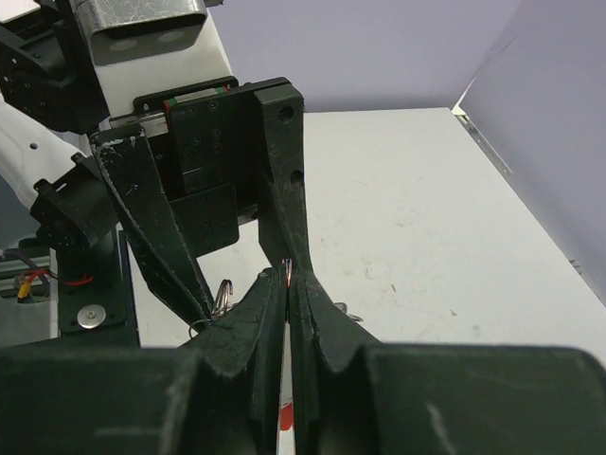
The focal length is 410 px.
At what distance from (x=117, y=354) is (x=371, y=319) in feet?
1.784

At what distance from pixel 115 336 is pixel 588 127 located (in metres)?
0.789

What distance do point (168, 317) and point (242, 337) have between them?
17.35 inches

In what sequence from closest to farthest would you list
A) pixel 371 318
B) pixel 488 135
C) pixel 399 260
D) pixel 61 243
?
pixel 61 243 → pixel 371 318 → pixel 399 260 → pixel 488 135

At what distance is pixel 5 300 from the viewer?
45.4cm

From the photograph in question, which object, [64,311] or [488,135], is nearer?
[64,311]

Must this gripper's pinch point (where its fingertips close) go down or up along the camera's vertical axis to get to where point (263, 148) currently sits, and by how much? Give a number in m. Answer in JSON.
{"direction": "up", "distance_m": 0.055}

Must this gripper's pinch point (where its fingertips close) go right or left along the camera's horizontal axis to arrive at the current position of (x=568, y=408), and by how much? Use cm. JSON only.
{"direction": "right", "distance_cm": 2.6}

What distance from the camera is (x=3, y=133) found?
0.374 m

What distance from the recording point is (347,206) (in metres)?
0.673

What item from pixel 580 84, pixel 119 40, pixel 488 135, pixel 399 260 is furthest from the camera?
pixel 488 135

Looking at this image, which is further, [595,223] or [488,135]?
[488,135]

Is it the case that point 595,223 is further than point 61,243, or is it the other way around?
point 595,223

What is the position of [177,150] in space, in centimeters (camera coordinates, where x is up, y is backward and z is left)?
(3.5, -18.2, 5.6)

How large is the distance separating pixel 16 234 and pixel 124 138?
0.456m

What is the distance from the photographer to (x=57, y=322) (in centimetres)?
45.4

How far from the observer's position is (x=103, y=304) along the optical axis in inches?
18.60

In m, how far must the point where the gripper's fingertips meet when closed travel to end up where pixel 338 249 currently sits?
0.468

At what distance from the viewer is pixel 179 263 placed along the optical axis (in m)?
0.181

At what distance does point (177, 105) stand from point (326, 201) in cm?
50.5

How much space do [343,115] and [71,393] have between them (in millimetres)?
832

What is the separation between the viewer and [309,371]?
80 mm

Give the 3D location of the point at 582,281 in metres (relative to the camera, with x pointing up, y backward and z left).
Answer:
(-0.090, -0.695, -0.472)

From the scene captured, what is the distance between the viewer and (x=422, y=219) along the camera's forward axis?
0.696m

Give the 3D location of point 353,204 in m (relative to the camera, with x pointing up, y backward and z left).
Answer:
(0.038, -0.678, -0.083)

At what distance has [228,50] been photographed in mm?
659

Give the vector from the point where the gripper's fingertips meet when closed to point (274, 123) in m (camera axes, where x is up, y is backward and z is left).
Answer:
(0.065, -0.036, 0.007)
